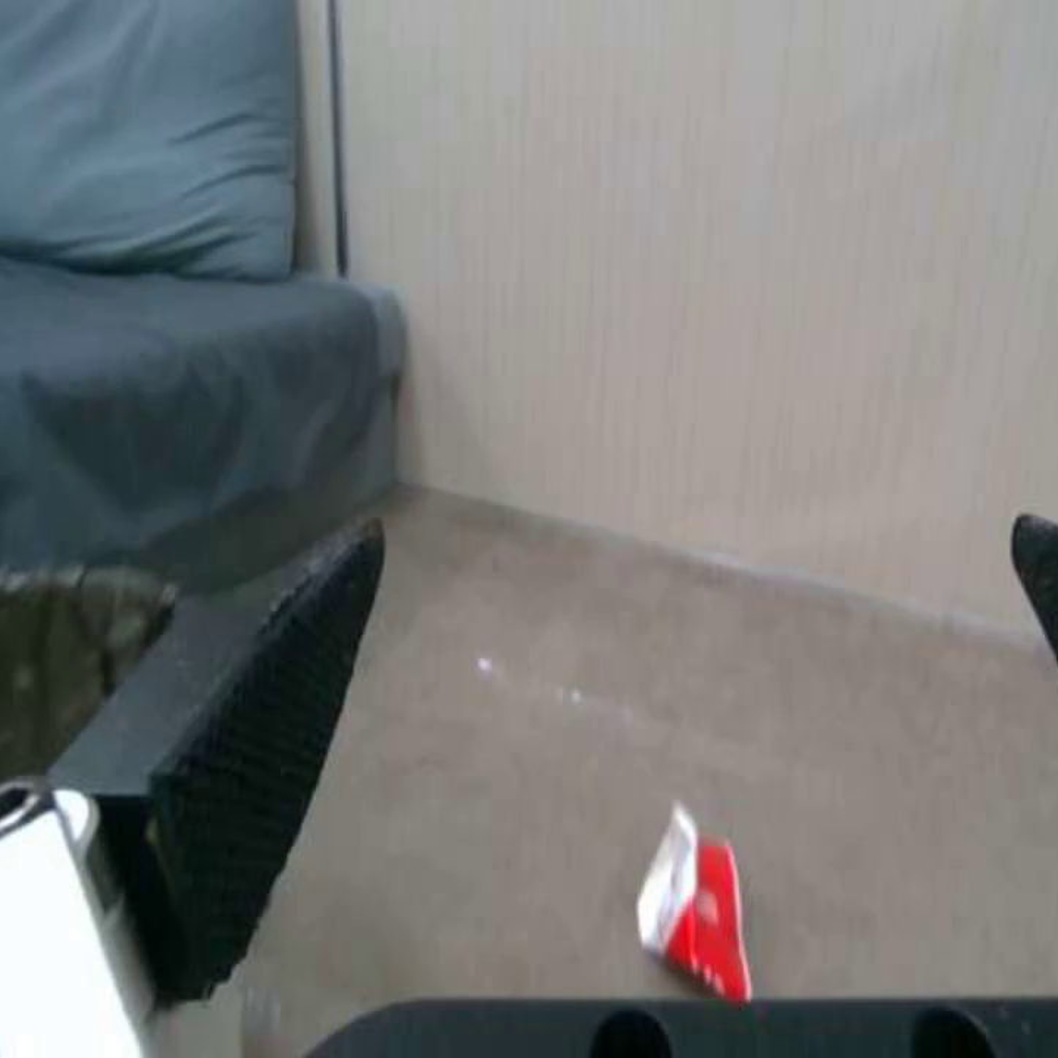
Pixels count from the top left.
Measured across, the red-and-white carton comes to 96 millimeters.
Seen from the camera, the red-and-white carton lies at a depth of 632 millimeters.
